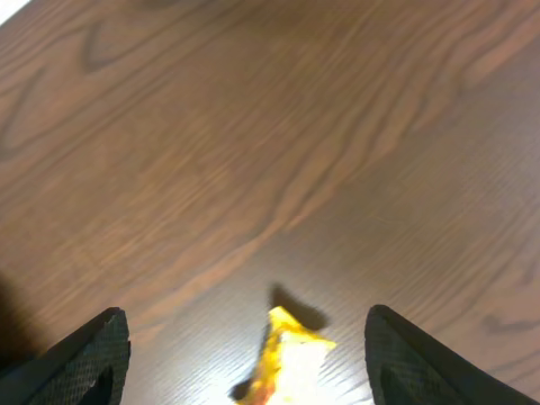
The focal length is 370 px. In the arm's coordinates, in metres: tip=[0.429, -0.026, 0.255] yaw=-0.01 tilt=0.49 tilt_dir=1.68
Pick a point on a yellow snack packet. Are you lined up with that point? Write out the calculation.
Yellow snack packet: pixel (296, 349)
Where the gripper would land: (260, 251)
Offset right in the picture ≈ 0.032 m
Offset up in the picture ≈ -0.085 m
Picture right, in the arm's axes = (cos(yaw), sin(yaw)) = (cos(-0.01), sin(-0.01)) = (1.000, -0.010)
Picture up, in the arm's axes = (-sin(yaw), cos(yaw)) = (0.010, 1.000)
Move = offset right * picture right + offset up * picture up = 0.032 * (1.000, -0.010) + (-0.085) * (0.010, 1.000) = (0.031, -0.085) m
Target = tip + move = (0.429, -0.026) + (0.031, -0.085) = (0.460, -0.111) m
Length of the move = sqrt(0.031^2 + (-0.085)^2) = 0.090 m
Lined up (within 0.02 m)? 0.090 >= 0.02, so no
